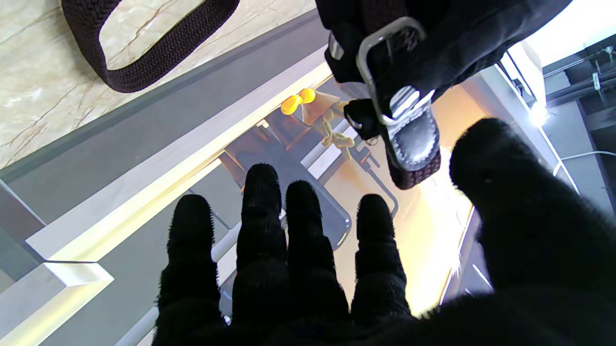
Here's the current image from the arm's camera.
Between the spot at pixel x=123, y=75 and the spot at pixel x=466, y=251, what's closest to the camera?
The spot at pixel x=123, y=75

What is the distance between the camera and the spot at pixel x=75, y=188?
About 33.2 cm

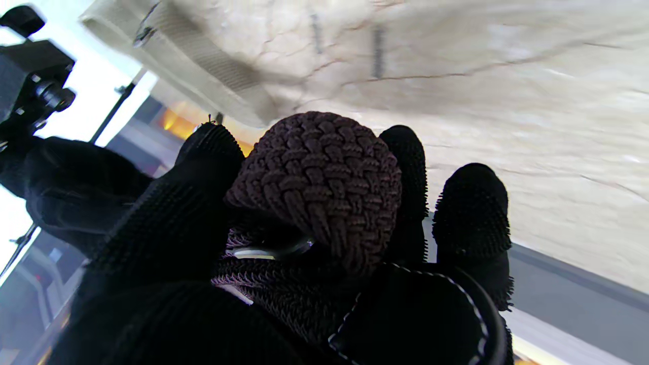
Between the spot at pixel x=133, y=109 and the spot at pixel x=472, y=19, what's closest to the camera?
The spot at pixel x=472, y=19

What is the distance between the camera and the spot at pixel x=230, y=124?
About 63.5 cm

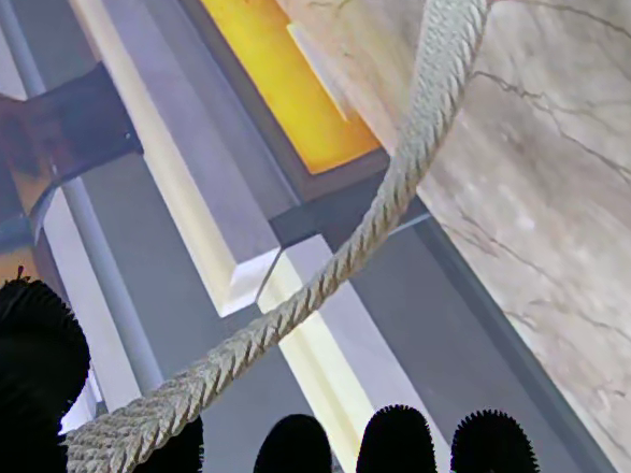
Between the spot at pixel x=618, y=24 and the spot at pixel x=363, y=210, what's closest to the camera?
The spot at pixel x=618, y=24

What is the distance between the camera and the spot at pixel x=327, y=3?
About 45.5 cm

